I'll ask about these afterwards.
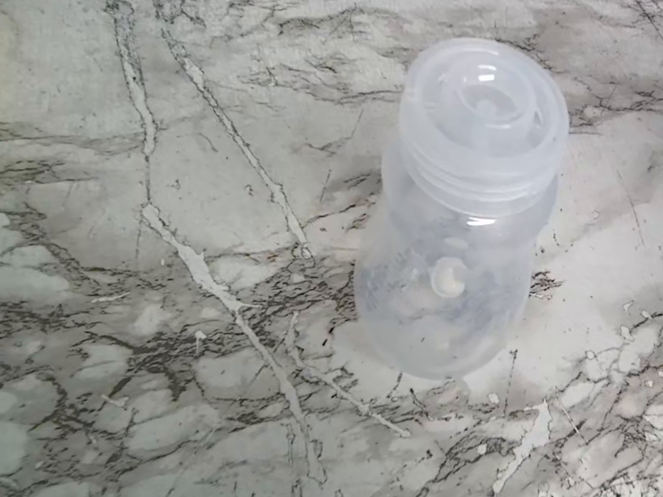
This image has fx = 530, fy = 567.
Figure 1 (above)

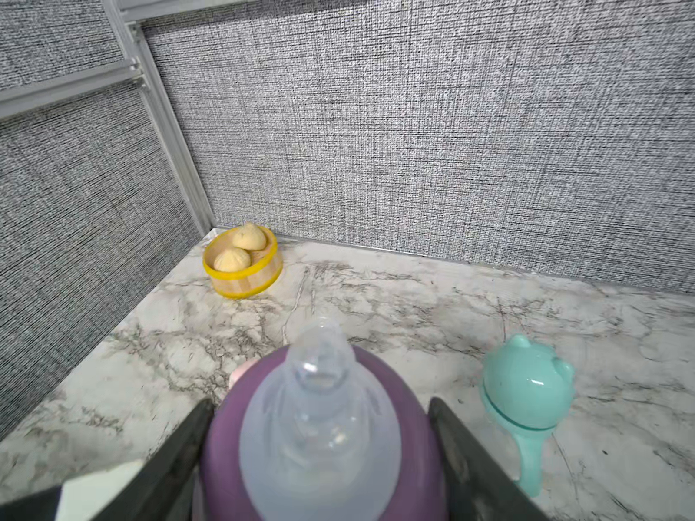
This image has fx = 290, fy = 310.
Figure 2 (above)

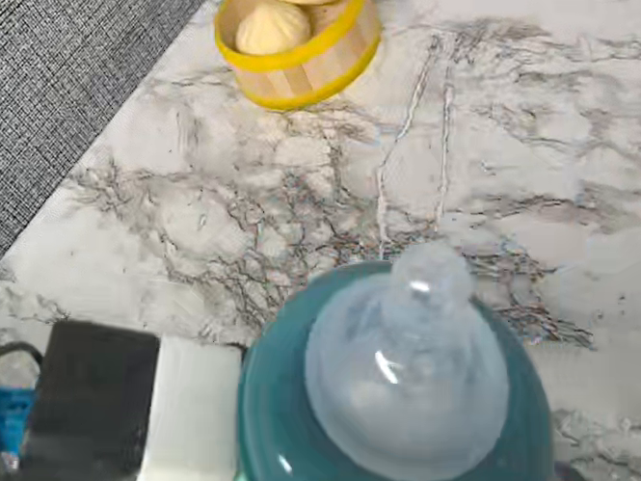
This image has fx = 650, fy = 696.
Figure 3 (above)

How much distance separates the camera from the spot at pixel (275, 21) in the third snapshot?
Approx. 62.2 cm.
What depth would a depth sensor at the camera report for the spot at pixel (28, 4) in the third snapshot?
Approx. 68.8 cm.
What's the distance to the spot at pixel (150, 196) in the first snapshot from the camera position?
Approx. 29.2 cm.
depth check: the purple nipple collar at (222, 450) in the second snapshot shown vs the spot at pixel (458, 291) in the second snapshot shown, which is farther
The spot at pixel (458, 291) in the second snapshot shown.
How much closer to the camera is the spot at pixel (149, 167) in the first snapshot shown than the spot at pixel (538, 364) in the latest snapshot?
15.1 cm.
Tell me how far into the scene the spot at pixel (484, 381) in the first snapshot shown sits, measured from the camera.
Approx. 24.0 cm.
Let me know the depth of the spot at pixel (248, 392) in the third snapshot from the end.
Approx. 24.5 cm.
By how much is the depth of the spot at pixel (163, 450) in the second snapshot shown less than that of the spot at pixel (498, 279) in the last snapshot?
42.1 cm.
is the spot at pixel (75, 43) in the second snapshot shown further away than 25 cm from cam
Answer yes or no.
Yes.
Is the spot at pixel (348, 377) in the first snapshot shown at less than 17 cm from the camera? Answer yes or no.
No.
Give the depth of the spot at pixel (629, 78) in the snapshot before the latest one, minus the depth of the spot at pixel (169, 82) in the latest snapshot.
-35.5 cm.
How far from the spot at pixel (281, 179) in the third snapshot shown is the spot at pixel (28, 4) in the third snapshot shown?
Approx. 36.0 cm.
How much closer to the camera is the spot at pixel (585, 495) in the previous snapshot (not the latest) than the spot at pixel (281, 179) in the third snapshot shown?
25.1 cm.
